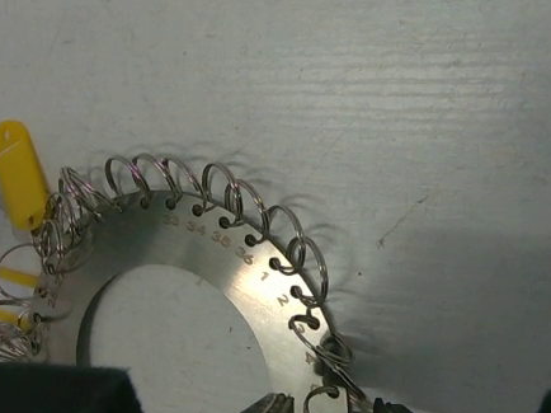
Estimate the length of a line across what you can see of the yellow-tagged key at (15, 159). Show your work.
Real size ~ 4.5 cm
Edge pixels: (5, 122), (34, 228)
Size in pixels = sqrt((34 - 5)**2 + (228 - 122)**2) = 110 px
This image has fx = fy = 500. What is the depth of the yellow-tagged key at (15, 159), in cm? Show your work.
Depth = focal length * real size / size in pixels = 500 * 4.5 / 110 = 20.5 cm
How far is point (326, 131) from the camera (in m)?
0.15
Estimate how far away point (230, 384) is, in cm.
17.4
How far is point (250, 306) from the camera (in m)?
0.17
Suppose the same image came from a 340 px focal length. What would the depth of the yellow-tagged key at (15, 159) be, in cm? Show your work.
Depth = focal length * real size / size in pixels = 340 * 4.5 / 110 = 13.9 cm
